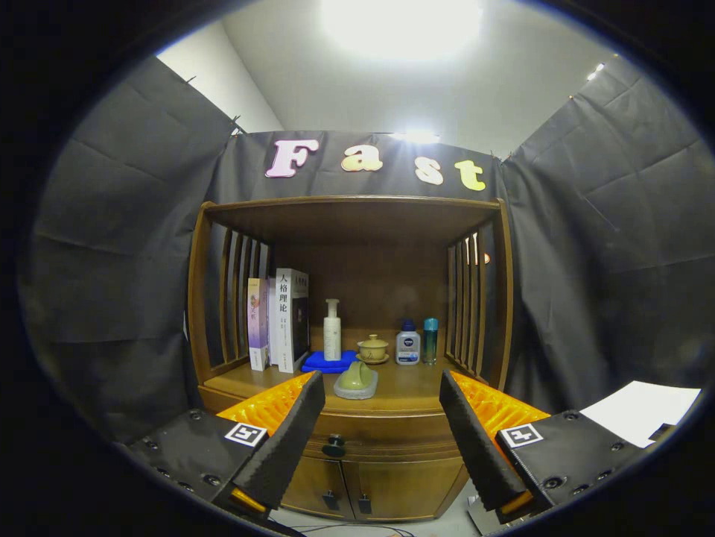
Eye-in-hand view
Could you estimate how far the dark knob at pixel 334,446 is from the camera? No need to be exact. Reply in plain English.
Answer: Maybe 0.27 metres.
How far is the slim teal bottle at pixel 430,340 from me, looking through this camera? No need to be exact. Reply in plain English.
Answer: Approximately 0.56 metres.
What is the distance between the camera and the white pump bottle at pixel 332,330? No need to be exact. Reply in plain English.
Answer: Roughly 0.57 metres.
